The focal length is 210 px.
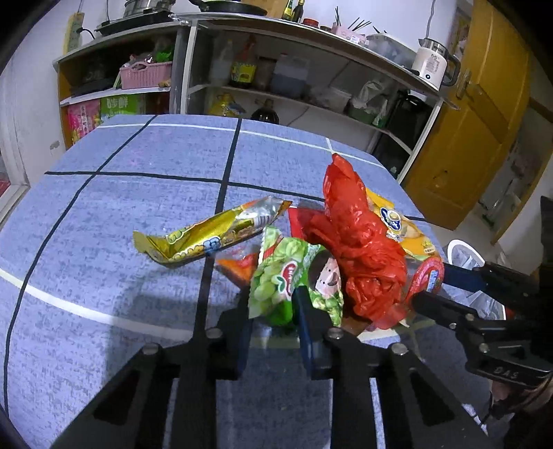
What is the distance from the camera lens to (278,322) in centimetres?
11.1

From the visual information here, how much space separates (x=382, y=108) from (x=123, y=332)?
122.7 cm

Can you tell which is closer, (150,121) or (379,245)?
(379,245)

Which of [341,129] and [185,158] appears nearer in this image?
[185,158]

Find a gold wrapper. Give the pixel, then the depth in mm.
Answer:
[207, 235], 138 mm

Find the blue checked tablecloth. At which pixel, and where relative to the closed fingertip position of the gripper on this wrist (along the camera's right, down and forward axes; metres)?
(104, 214), offset (-0.151, -0.055, 0.014)

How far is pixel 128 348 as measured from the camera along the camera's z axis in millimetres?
89

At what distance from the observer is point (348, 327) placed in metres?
0.132

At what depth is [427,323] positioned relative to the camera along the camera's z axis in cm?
14.9

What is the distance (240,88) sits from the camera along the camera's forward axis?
0.809 m

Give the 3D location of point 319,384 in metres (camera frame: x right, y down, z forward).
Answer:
(0.028, 0.089, 0.104)

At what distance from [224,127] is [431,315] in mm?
367

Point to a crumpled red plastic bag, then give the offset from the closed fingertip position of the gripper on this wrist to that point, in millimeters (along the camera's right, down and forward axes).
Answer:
(356, 242), offset (51, -32, -7)

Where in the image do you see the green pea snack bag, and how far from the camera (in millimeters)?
[287, 276], 110 millimeters

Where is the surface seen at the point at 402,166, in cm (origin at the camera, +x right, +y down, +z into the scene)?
(66.2, -36.3, 90.4)

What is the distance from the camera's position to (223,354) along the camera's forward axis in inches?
2.73

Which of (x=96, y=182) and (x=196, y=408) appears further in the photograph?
(x=96, y=182)

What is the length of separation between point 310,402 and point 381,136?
1.332 metres

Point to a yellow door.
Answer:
(477, 138)

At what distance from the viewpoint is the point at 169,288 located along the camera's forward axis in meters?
0.124

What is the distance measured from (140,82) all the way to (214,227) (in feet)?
2.693

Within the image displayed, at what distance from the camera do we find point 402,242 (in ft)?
0.685
